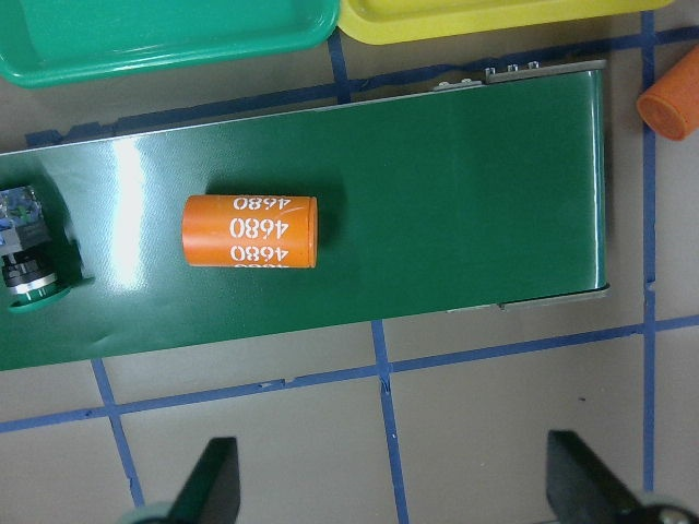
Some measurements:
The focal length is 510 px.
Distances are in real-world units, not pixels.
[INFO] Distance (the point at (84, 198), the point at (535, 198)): 0.303 m
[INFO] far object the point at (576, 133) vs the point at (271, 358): the point at (271, 358)
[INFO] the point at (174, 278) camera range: 0.354 m
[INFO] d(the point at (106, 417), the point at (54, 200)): 0.218 m
